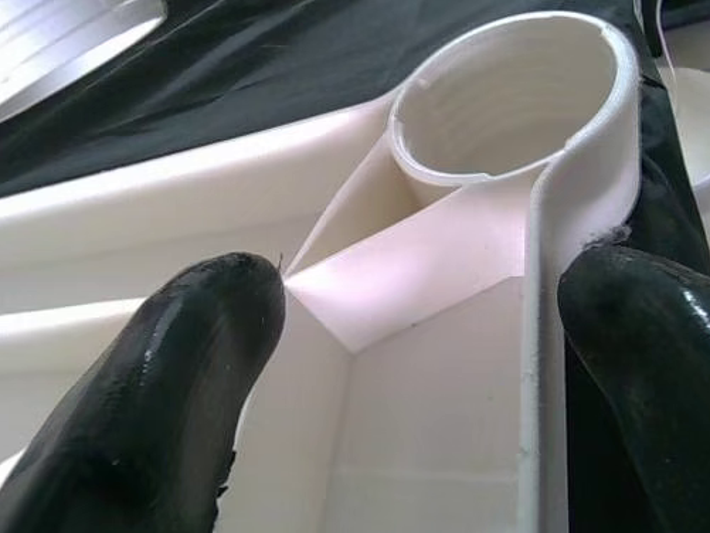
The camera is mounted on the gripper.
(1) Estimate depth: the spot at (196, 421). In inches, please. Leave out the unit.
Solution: 2.7
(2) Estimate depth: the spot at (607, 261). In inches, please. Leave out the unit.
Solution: 3.4
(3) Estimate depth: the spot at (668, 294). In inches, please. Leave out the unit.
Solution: 2.9
